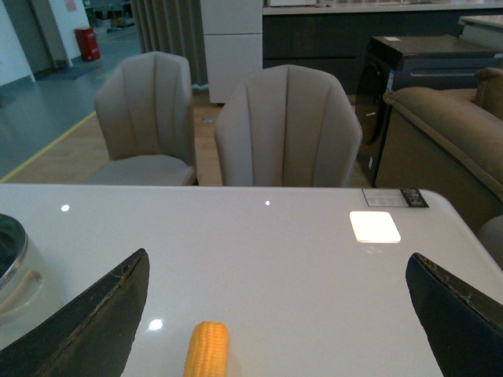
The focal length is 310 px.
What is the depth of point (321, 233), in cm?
64.5
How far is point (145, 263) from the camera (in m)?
0.096
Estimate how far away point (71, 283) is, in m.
0.529
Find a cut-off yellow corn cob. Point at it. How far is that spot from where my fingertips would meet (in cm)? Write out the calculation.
Where the fingertips would meet: pixel (276, 262), depth ≈ 10.0 cm
Cut-off yellow corn cob: pixel (208, 347), depth ≈ 36.4 cm
Forward = object depth - fingertip depth = 36.4 - 10.0 = 26.4 cm
Right of the fingertips ≈ -5.8 cm
Down from the fingertips ≈ 15.9 cm
Distance = √(forward² + right² + down²) = √(26.4² + (-5.8)² + 15.9²) = 31.4 cm
